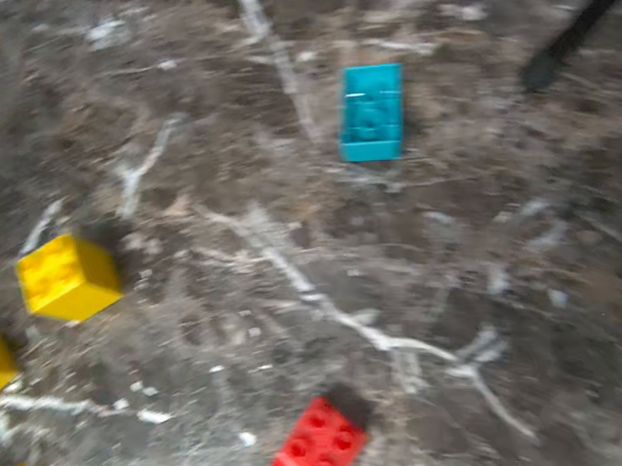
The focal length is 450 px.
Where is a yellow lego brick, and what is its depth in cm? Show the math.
Location: (68, 278)
Edge pixels: (46, 243), (88, 317)
Apparent size = √((88 − 46)² + (317 − 243)²) = 85 px
Actual size ≈ 4.8 cm
Depth = focal length × actual size / apparent size = 450 × 4.8 / 85 = 25.4 cm
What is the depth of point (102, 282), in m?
0.265
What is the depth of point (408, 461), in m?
0.234
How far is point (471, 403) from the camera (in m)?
0.236
